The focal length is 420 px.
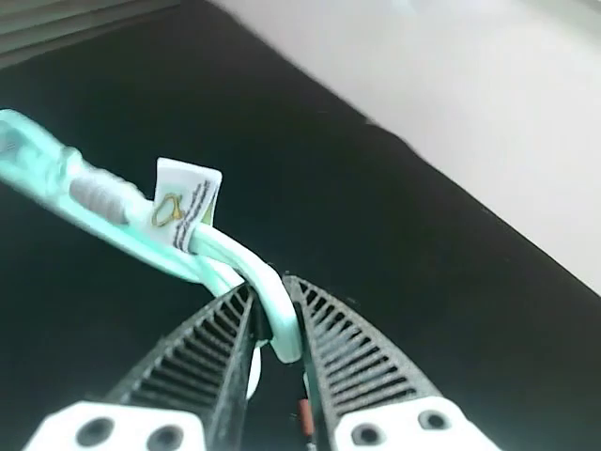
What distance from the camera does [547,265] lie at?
18.44 inches

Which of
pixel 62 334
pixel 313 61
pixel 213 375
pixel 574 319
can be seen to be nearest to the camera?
pixel 213 375

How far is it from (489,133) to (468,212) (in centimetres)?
10.5

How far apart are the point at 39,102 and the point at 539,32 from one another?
541mm

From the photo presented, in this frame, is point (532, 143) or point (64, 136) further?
point (64, 136)

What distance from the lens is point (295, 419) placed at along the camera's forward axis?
34.7cm

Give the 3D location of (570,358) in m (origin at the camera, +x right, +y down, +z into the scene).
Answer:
(0.253, 0.129, 0.412)

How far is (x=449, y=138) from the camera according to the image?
1.512 feet

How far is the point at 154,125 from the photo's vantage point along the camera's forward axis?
518 millimetres

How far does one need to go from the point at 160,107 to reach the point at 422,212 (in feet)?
1.146

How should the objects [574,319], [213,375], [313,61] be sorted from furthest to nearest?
[313,61], [574,319], [213,375]

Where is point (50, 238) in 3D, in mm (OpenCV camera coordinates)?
(-253, 12, 414)

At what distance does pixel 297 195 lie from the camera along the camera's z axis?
48.3cm

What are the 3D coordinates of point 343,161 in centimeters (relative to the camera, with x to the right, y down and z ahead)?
(4.1, -7.9, 52.1)

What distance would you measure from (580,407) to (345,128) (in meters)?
0.393

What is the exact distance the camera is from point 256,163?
0.503 meters

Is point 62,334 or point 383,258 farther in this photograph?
point 383,258

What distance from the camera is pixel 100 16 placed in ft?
1.984

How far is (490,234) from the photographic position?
0.482 meters

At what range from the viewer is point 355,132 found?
55.1 centimetres

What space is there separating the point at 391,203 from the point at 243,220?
17.1 centimetres

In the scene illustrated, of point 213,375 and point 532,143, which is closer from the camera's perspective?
point 213,375
